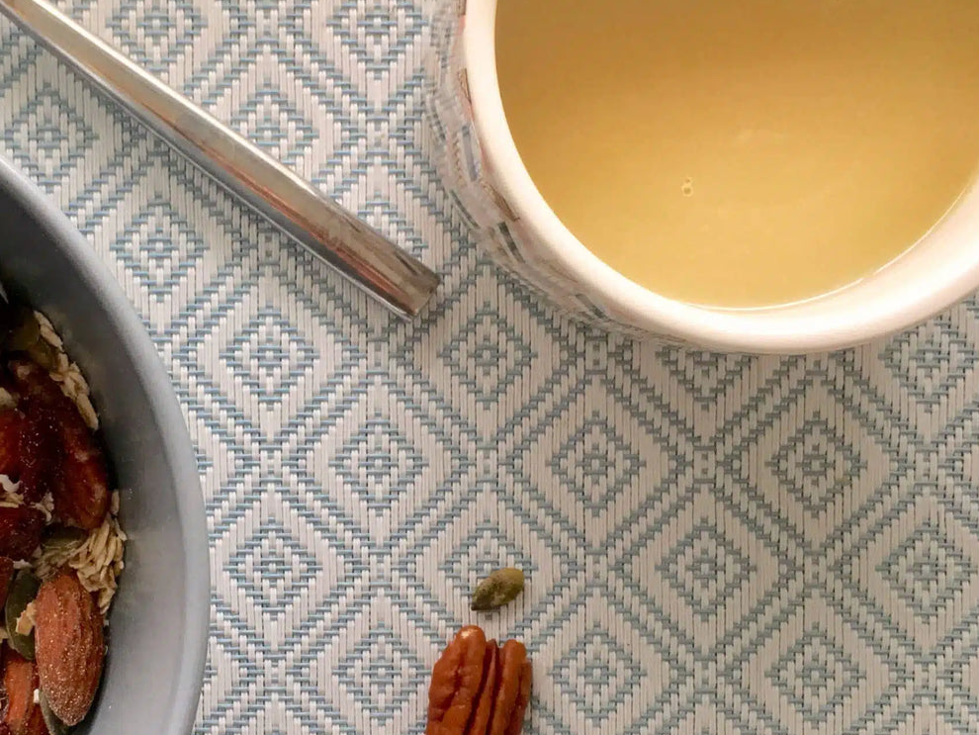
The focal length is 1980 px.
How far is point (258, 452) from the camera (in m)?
0.331
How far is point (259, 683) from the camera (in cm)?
33.2
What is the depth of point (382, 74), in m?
0.328
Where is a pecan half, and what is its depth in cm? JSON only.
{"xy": [475, 712], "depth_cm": 32.8}
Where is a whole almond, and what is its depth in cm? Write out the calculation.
Position in the image: (68, 645)
Endpoints: (63, 570), (72, 724)
Size in pixels = sqrt((72 - 63)**2 + (724 - 570)**2) = 154 px
Physical size ~ 2.4 cm
Depth = focal length * physical size / size in pixels = 1980 * 2.4 / 154 = 30.9 cm
